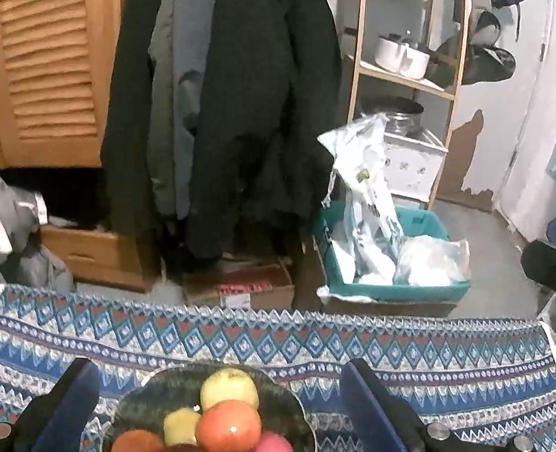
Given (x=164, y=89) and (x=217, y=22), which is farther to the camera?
(x=164, y=89)

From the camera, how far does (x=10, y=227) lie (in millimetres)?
601

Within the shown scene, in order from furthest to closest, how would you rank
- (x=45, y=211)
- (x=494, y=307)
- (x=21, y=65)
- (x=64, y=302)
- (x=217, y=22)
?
(x=494, y=307) → (x=45, y=211) → (x=21, y=65) → (x=217, y=22) → (x=64, y=302)

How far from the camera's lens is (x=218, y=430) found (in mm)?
271

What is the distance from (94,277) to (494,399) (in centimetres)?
105.0

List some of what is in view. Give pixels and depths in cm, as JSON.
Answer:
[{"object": "yellow-green apple", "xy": [229, 388], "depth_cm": 33.8}, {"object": "cardboard box", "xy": [237, 283], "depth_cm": 90.2}, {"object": "louvred wooden wardrobe", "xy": [1, 36], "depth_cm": 47.4}, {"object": "wooden shelf rack", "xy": [461, 35], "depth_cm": 67.8}, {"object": "blue patterned tablecloth", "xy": [440, 377], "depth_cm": 46.8}, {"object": "orange-red fruit", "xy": [229, 429], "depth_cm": 27.3}]

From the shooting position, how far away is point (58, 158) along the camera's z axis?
2.207 ft

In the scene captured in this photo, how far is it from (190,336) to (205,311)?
48mm

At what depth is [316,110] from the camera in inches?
24.85

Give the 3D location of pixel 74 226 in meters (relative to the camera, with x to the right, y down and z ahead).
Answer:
(-0.574, -0.013, 0.838)

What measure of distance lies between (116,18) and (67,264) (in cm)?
71.4

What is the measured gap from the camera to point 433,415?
0.413 meters

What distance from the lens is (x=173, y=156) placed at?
59.4 centimetres

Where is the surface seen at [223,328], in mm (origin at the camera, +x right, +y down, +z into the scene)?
(-78, 150, 471)

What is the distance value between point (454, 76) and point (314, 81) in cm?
45.0

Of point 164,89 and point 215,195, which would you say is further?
point 215,195

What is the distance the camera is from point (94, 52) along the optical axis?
0.540 metres

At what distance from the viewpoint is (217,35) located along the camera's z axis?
49.3 cm
